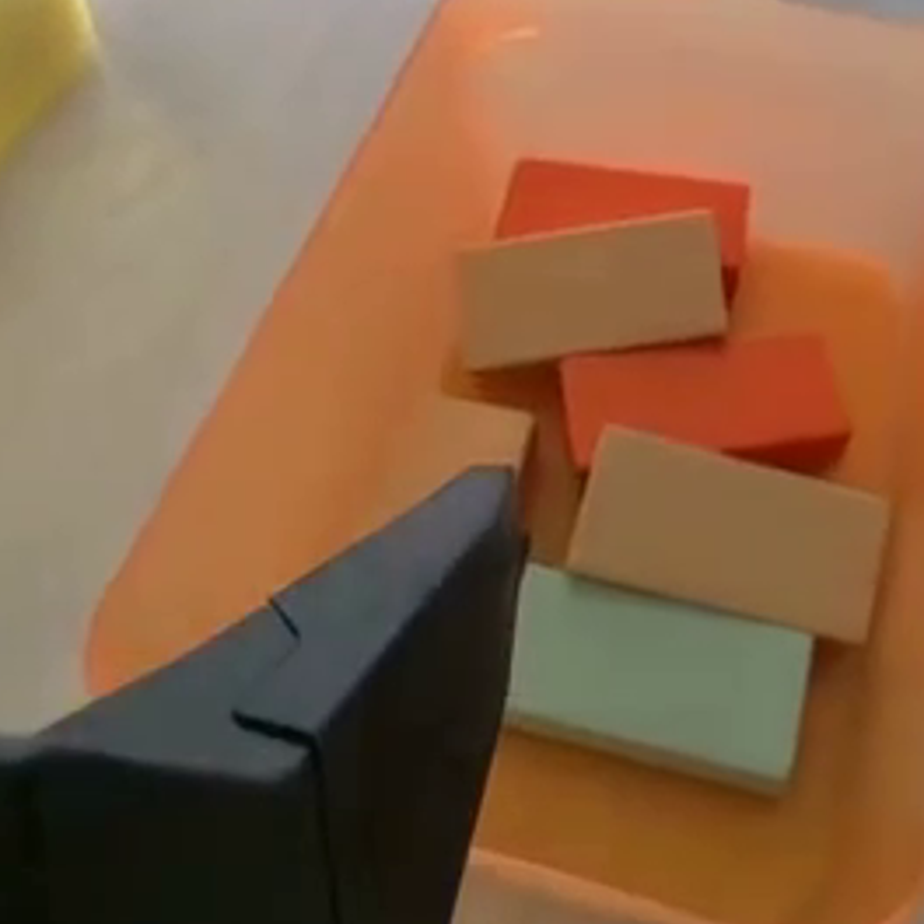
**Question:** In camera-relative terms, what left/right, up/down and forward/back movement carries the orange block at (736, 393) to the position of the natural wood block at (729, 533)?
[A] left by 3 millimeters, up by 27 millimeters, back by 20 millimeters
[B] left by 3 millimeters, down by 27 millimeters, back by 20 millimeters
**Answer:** [B] left by 3 millimeters, down by 27 millimeters, back by 20 millimeters

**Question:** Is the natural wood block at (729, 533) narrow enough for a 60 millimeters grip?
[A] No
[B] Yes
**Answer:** [B] Yes

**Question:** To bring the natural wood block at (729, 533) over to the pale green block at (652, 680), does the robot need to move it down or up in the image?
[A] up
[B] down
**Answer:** [B] down

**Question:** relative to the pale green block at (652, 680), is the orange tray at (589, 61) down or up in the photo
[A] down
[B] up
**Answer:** [B] up

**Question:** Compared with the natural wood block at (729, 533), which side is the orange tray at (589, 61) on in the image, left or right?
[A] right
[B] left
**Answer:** [B] left

